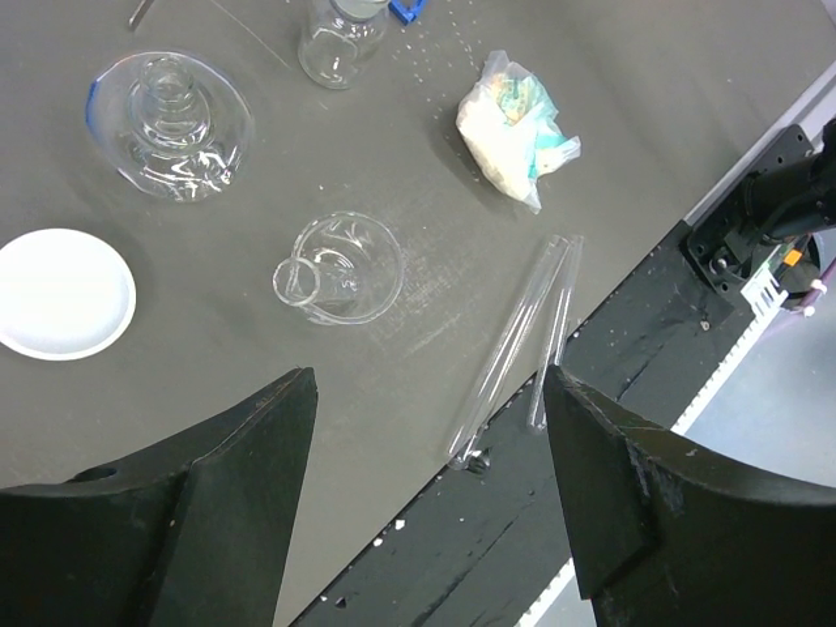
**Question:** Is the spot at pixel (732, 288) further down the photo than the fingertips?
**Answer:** No

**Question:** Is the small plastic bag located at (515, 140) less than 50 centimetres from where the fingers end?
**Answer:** Yes

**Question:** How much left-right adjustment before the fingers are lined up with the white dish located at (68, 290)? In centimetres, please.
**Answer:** 18.3 centimetres to the left

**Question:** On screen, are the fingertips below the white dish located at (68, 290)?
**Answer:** Yes

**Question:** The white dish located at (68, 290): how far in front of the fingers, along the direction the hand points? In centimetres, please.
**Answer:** 9.2 centimetres

